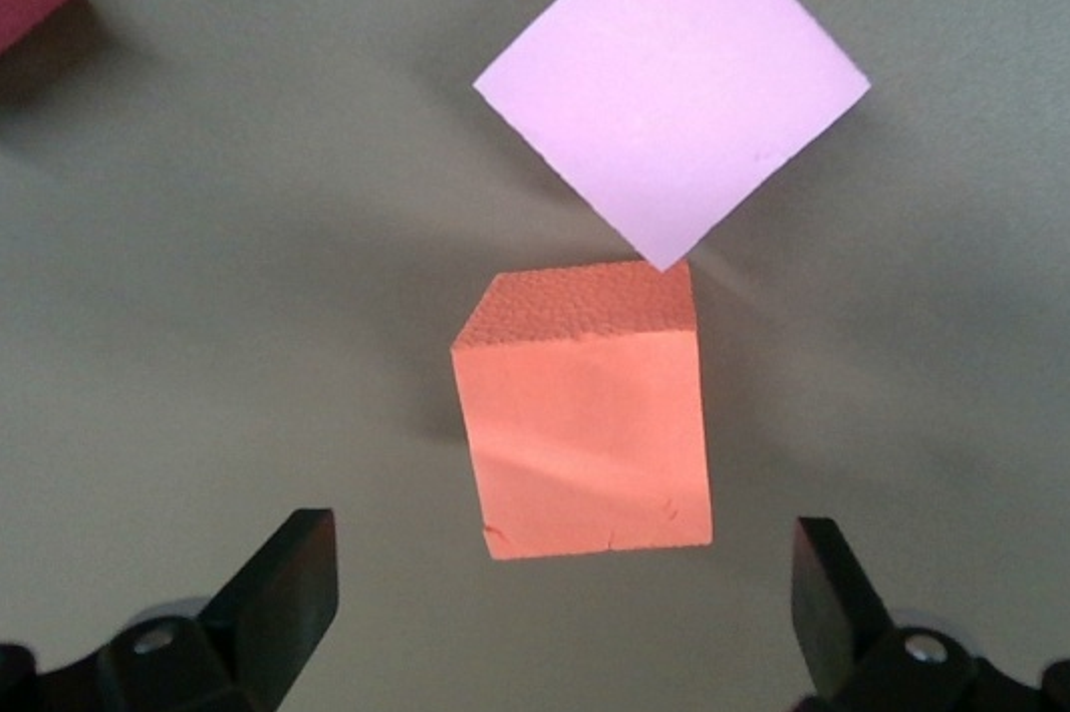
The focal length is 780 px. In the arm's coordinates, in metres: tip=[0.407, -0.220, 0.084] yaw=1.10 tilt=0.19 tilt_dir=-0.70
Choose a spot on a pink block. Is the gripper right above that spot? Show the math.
Pink block: at (669, 73)
Where the gripper would land: (579, 470)
Offset right in the picture ≈ 0.023 m
Offset up in the picture ≈ 0.097 m
Picture right, in the arm's axes = (cos(yaw), sin(yaw)) = (cos(1.10), sin(1.10)) = (0.454, 0.891)
Picture up, in the arm's axes = (-sin(yaw), cos(yaw)) = (-0.891, 0.454)
Move = offset right × picture right + offset up × picture up = 0.023 × (0.454, 0.891) + 0.097 × (-0.891, 0.454) = (-0.076, 0.065) m
New position = tip + move = (0.407, -0.220) + (-0.076, 0.065) = (0.331, -0.155) m
Distance to move = √((-0.076)² + 0.065²) = 0.100 m
Lined up (within 0.02 m)? 0.100 ≥ 0.02, so no
